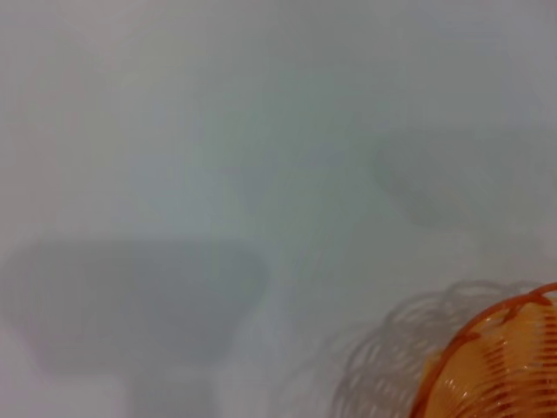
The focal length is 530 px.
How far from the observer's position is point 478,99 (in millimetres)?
289

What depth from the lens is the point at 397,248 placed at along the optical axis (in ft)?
0.804

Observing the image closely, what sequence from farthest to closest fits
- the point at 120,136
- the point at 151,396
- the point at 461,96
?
the point at 461,96 → the point at 120,136 → the point at 151,396

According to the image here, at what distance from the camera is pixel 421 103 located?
11.05 inches

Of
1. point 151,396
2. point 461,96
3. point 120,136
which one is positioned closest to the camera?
point 151,396

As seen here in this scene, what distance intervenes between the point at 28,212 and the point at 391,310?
0.158m

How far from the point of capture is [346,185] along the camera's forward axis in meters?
0.252

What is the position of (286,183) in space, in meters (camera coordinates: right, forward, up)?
(0.007, 0.247, 0.013)

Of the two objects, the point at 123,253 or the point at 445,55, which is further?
the point at 445,55

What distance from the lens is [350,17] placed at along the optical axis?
0.293m

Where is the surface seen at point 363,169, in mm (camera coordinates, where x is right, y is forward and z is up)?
(44, 258, 20)

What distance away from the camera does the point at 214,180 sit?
0.239 metres

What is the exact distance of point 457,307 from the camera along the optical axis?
24.0 centimetres

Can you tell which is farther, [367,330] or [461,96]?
[461,96]

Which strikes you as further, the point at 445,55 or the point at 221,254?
the point at 445,55

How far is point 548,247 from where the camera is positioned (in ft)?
0.859

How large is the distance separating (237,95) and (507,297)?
0.159 meters

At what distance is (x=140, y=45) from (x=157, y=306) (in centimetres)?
12.9

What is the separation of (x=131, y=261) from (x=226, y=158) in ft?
0.209

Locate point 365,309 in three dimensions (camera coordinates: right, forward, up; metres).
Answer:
(0.040, 0.231, -0.043)

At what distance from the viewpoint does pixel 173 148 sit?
0.794ft

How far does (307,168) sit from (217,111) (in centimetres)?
5.1

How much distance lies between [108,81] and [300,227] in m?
0.112
